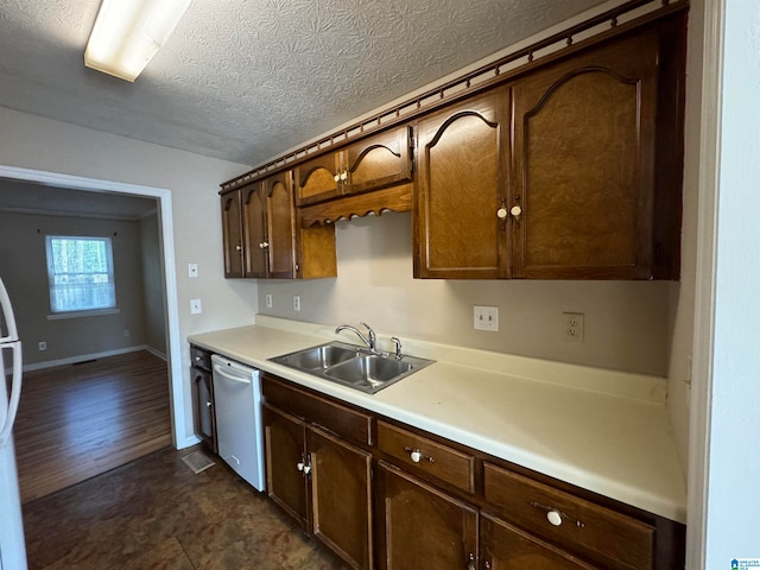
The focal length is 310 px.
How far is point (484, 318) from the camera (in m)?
1.504
